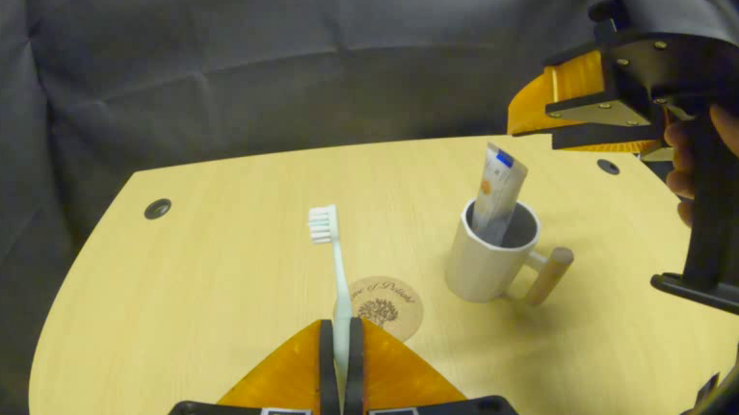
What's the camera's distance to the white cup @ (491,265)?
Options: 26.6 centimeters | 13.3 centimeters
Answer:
26.6 centimeters
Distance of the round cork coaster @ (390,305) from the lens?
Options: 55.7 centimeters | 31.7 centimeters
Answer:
31.7 centimeters
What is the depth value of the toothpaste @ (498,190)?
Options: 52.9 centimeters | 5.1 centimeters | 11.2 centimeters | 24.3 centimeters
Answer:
24.3 centimeters
